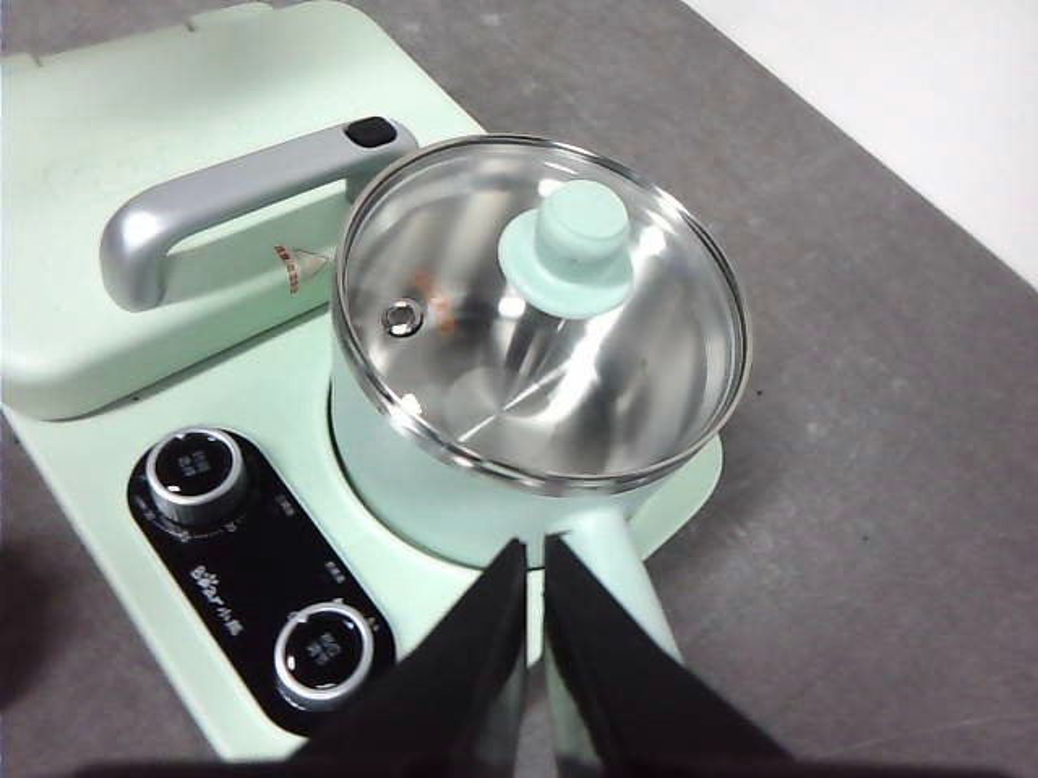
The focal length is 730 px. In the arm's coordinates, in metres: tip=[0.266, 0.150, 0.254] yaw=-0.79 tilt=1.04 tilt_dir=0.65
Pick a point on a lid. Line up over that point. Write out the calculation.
Lid: pixel (503, 360)
Spot straight below the gripper: below the picture
Gap right in the picture ~ 0.018 m
Gap up in the picture ~ 0.163 m
Picture right, in the arm's axes = (cos(yaw), sin(yaw)) = (cos(-0.79), sin(-0.79)) = (0.704, -0.710)
Picture up, in the arm's axes = (-sin(yaw), cos(yaw)) = (0.710, 0.704)
Move = gap right * picture right + gap up * picture up = 0.018 * (0.704, -0.710) + 0.163 * (0.710, 0.704) = (0.128, 0.102) m
New position = tip + move = (0.266, 0.150) + (0.128, 0.102) = (0.394, 0.252) m
Length of the move = sqrt(0.128**2 + 0.102**2) = 0.164 m
Lined up before moving (within 0.02 m)? 0.164 >= 0.02, so no
